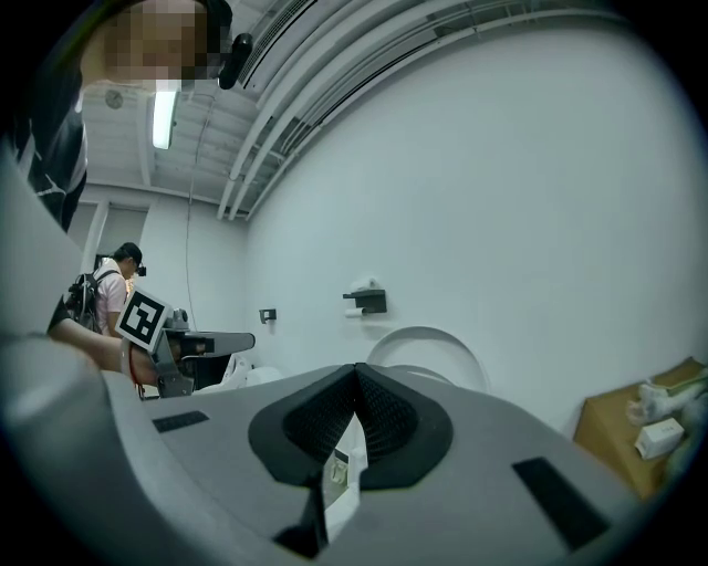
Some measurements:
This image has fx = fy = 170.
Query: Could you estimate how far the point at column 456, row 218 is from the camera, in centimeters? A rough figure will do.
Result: around 52 centimeters
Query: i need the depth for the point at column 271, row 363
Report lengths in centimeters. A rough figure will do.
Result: around 144 centimeters
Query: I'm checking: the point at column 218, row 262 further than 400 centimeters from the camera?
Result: no
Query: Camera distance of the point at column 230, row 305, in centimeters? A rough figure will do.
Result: around 203 centimeters
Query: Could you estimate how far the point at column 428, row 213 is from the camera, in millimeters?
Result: around 588 millimeters
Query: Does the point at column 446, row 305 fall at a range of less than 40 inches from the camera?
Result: yes
